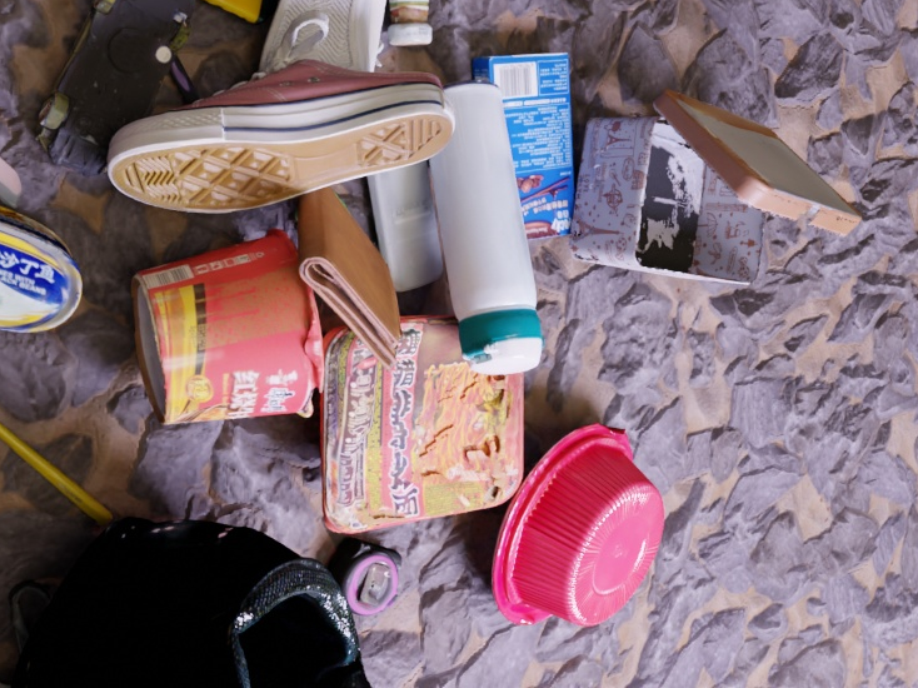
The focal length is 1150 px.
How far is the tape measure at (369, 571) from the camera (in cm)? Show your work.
Edges: (360, 539), (361, 615)
Physical size across the view: about 6.2 cm
Size in pixels = sqrt((361 - 360)^2 + (615 - 539)^2) = 76 px
Depth = focal length * physical size / size in pixels = 1150 * 6.2 / 76 = 93.8 cm
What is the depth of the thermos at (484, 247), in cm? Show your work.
Edges: (456, 83), (509, 375)
Physical size across the view: about 23.0 cm
Size in pixels = sqrt((509 - 456)^2 + (375 - 83)^2) = 297 px
Depth = focal length * physical size / size in pixels = 1150 * 23.0 / 297 = 89.1 cm
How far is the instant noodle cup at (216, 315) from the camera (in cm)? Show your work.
Edges: (272, 229), (272, 415)
Physical size across the view: about 13.1 cm
Size in pixels = 415 - 229 = 186 px
Depth = focal length * physical size / size in pixels = 1150 * 13.1 / 186 = 81.0 cm
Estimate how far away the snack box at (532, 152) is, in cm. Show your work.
Edges: (523, 54), (531, 239)
Physical size across the view: about 15.8 cm
Size in pixels = sqrt((531 - 523)^2 + (239 - 54)^2) = 185 px
Depth = focal length * physical size / size in pixels = 1150 * 15.8 / 185 = 98.2 cm
